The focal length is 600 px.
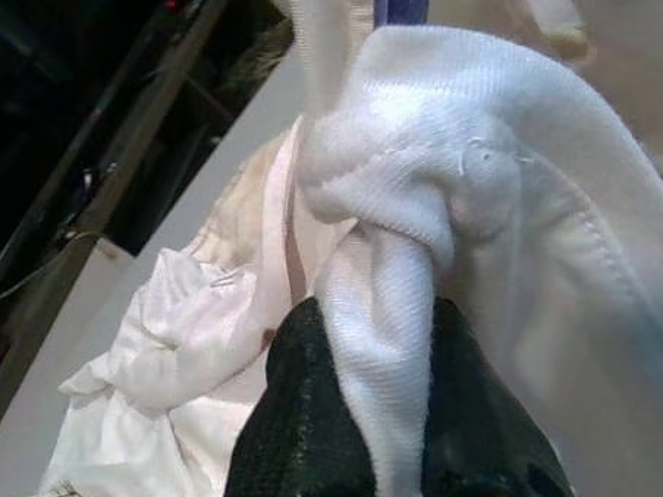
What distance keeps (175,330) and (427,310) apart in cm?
36.6

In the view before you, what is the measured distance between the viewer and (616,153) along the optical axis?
7.8 cm

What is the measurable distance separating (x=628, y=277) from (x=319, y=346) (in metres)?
0.049

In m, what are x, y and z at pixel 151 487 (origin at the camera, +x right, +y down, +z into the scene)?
(-0.098, 0.131, 0.319)

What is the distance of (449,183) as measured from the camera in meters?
0.069

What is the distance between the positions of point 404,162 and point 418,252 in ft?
0.034

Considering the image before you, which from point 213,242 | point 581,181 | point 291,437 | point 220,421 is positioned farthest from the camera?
point 213,242

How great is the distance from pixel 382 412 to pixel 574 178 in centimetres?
4.2

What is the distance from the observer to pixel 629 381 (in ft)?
0.314

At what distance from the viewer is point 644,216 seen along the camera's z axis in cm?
8.3

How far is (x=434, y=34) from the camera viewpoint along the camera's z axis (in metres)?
0.072

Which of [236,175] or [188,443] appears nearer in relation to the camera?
[188,443]

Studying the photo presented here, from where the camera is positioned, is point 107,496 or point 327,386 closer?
point 327,386

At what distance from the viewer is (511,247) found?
0.086m

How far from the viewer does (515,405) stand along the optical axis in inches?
2.73

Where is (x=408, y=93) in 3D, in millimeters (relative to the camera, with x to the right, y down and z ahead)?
(9, -18, 70)

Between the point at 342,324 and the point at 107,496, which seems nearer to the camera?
the point at 342,324

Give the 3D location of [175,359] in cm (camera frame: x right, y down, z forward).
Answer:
(-10.1, 7.2, 38.2)

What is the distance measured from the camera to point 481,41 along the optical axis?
0.072 meters

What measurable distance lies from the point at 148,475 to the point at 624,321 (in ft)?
1.017

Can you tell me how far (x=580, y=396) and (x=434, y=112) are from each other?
0.060 meters

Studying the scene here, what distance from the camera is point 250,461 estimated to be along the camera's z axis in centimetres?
6.2

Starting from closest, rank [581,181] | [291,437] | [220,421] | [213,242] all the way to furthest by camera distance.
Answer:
1. [291,437]
2. [581,181]
3. [220,421]
4. [213,242]
